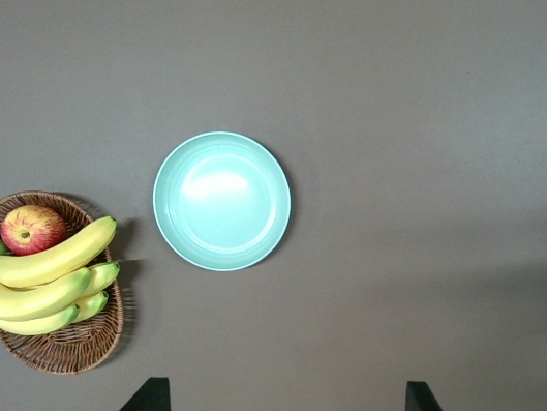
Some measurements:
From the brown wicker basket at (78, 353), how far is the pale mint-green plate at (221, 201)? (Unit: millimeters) 329 millimeters
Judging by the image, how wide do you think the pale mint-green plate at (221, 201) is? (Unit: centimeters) 19.8 centimeters
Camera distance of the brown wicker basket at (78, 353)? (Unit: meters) 0.619 meters
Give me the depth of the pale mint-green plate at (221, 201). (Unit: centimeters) 59.0 centimeters
